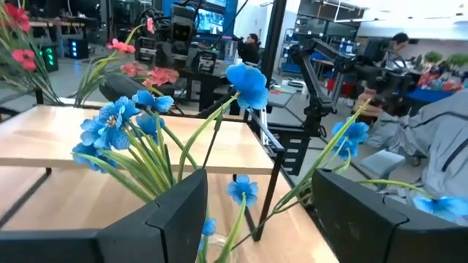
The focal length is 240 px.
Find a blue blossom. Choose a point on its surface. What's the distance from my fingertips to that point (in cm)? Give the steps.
Where the fingertips would meet: at (257, 175), depth ~ 11.0 cm
Blue blossom: at (247, 79), depth ~ 17.1 cm
Forward = object depth - fingertip depth = 17.1 - 11.0 = 6.1 cm
Right of the fingertips ~ -0.2 cm
Down from the fingertips ~ -5.8 cm
Distance = sqrt(forward**2 + right**2 + down**2) = sqrt(6.1**2 + (-0.2)**2 + (-5.8)**2) = 8.4 cm
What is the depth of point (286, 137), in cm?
93.9
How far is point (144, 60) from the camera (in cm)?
52.7
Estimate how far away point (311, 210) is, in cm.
50.2
